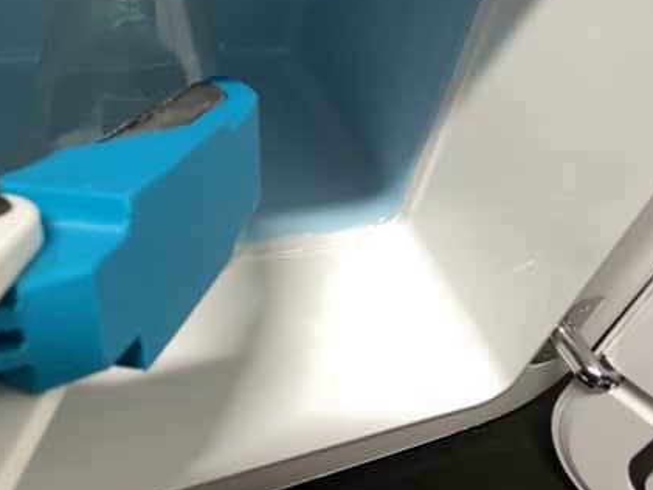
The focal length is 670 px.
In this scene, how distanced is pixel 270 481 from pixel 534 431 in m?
0.101

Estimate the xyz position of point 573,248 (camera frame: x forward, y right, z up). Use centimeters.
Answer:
(19.2, 6.9, -0.1)

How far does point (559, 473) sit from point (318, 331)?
0.097 meters

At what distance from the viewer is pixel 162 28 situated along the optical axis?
17.5 cm

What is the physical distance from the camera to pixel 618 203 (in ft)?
0.575

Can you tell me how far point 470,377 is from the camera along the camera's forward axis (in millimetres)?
231

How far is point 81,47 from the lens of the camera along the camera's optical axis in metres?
0.180

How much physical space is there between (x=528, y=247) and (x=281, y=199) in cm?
10.1

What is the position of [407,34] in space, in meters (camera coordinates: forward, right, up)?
(0.243, 0.029, 0.077)

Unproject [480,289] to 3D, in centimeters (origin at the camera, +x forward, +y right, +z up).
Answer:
(23.2, 5.2, -1.5)

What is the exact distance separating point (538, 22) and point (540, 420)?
14.4 cm

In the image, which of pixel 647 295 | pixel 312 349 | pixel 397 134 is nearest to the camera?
pixel 647 295

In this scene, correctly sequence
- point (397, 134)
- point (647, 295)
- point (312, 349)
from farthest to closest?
point (397, 134) → point (312, 349) → point (647, 295)

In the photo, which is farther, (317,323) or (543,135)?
(317,323)

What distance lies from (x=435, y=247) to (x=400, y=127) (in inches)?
1.86

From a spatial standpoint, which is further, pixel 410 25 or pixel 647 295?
pixel 410 25

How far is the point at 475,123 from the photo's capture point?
0.718ft

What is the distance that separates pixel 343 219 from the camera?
267 millimetres

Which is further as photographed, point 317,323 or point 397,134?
point 397,134

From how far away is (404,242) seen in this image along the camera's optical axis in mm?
263

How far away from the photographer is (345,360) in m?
0.225

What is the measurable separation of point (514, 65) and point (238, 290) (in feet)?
0.382

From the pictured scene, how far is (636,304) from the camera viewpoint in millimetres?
192
